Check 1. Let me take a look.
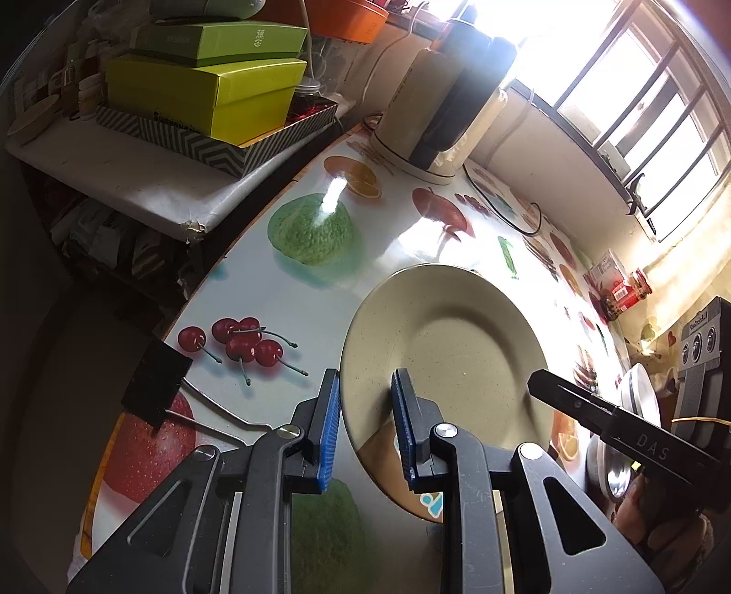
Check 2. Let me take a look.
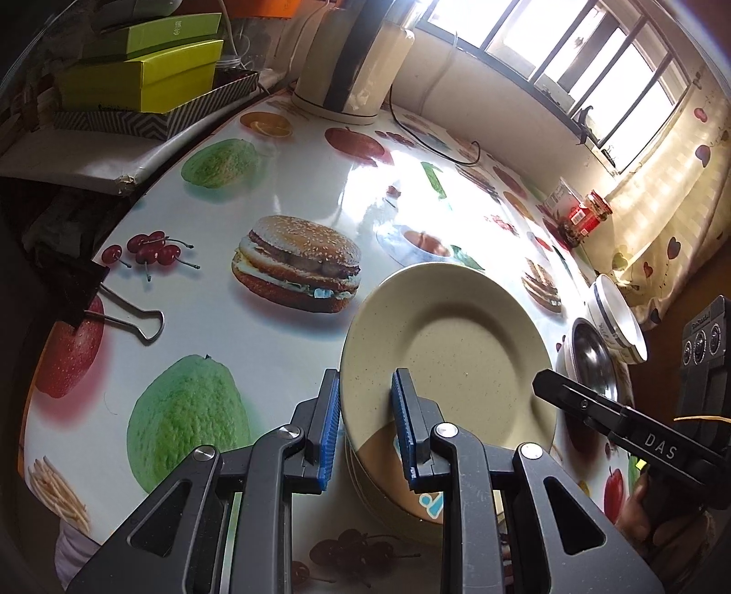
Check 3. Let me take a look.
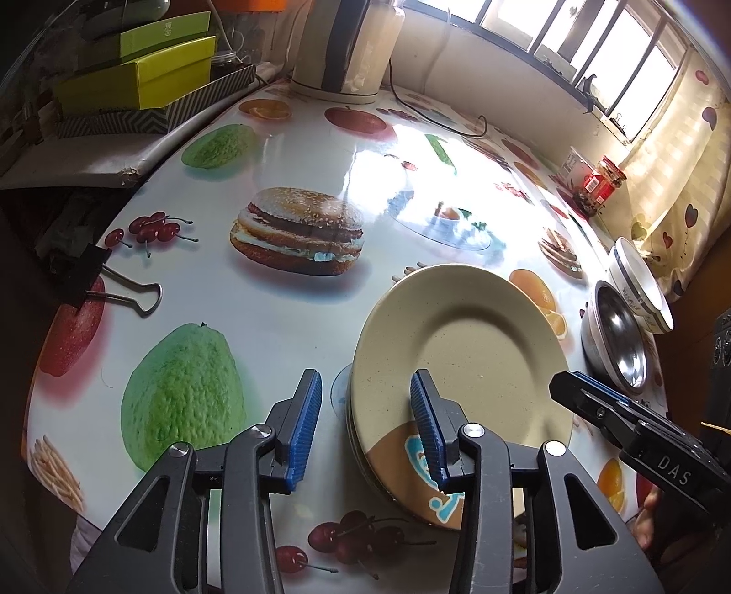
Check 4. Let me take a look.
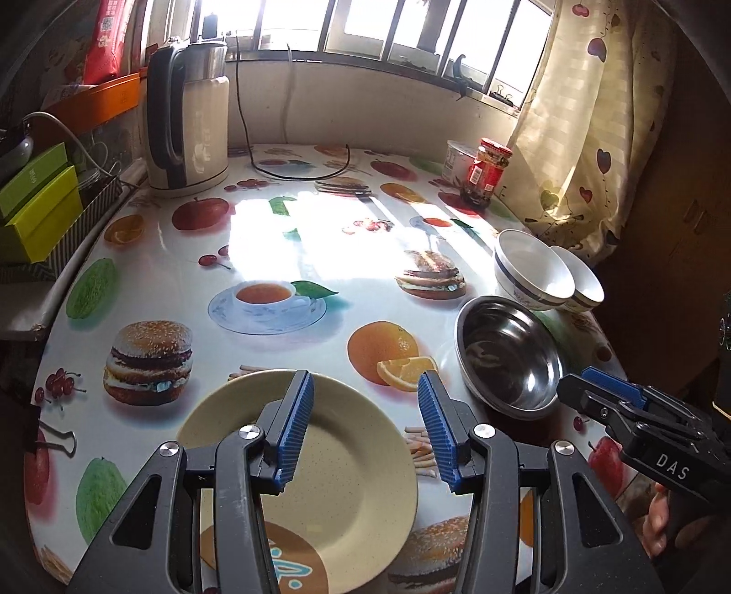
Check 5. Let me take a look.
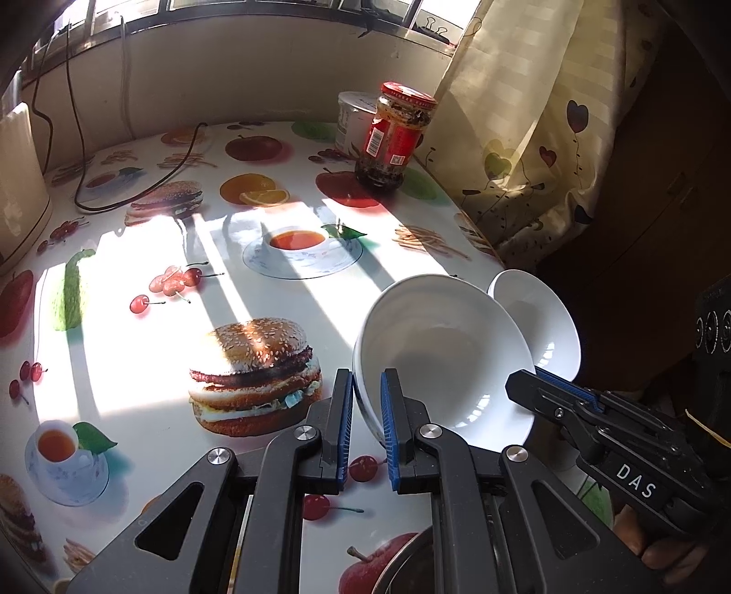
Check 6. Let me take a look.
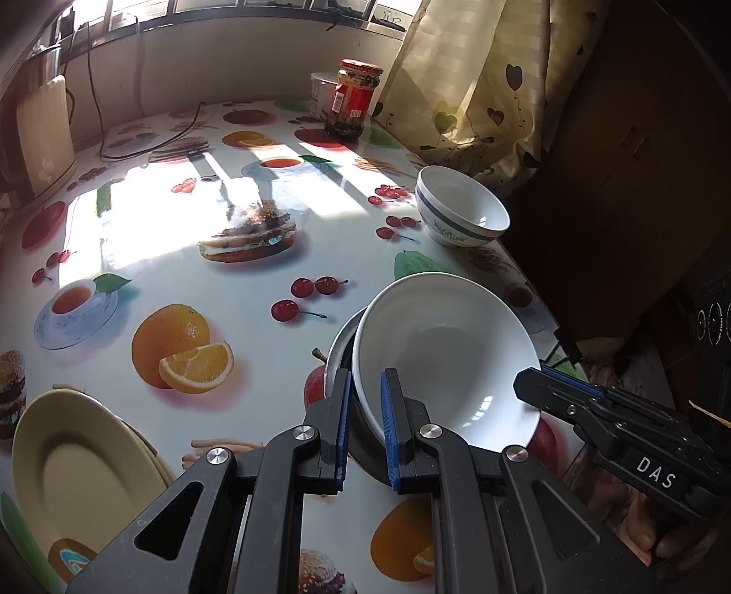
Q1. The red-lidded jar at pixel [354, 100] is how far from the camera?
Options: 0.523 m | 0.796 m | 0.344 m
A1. 0.344 m

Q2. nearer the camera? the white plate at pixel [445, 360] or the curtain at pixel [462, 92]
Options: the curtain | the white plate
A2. the white plate

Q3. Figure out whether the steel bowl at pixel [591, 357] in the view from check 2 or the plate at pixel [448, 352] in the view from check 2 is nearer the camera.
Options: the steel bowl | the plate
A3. the plate

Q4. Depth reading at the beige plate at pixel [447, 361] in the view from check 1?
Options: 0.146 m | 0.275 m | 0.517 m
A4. 0.146 m

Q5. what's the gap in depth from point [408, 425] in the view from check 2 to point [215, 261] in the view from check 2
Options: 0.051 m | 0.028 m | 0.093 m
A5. 0.093 m

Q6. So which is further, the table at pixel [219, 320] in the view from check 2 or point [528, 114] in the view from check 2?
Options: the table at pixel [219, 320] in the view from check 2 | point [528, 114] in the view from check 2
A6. point [528, 114] in the view from check 2

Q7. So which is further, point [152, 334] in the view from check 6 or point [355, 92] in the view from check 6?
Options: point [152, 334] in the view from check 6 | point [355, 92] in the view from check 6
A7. point [355, 92] in the view from check 6

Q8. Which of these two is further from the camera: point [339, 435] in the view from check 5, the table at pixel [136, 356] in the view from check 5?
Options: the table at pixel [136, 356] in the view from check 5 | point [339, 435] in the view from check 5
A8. the table at pixel [136, 356] in the view from check 5

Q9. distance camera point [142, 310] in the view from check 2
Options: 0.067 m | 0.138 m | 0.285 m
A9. 0.138 m

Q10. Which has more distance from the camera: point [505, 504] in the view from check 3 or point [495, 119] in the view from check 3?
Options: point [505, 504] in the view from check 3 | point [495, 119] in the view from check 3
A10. point [495, 119] in the view from check 3

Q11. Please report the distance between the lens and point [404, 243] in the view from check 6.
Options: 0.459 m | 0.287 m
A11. 0.287 m

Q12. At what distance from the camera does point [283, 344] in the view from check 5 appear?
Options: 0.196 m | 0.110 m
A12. 0.196 m

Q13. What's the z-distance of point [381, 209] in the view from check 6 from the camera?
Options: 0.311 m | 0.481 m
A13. 0.311 m

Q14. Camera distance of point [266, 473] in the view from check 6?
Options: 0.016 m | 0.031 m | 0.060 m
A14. 0.060 m

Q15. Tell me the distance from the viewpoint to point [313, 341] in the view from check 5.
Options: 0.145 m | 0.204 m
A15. 0.204 m

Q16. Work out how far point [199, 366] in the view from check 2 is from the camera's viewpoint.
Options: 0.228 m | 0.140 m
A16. 0.140 m

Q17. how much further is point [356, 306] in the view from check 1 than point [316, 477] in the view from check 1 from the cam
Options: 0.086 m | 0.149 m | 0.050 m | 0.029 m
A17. 0.149 m

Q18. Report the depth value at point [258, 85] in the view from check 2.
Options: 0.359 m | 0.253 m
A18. 0.359 m

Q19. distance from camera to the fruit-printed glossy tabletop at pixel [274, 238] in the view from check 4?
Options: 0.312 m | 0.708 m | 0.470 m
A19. 0.312 m

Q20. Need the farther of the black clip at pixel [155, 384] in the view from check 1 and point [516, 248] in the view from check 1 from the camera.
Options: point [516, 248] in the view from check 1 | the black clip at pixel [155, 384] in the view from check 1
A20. point [516, 248] in the view from check 1

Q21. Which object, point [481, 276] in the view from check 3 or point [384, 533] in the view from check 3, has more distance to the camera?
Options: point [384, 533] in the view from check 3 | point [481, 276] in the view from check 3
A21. point [481, 276] in the view from check 3

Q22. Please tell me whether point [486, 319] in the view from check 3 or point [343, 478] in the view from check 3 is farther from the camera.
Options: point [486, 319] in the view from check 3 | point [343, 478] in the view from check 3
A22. point [486, 319] in the view from check 3

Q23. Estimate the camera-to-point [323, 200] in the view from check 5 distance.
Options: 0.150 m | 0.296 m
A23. 0.296 m

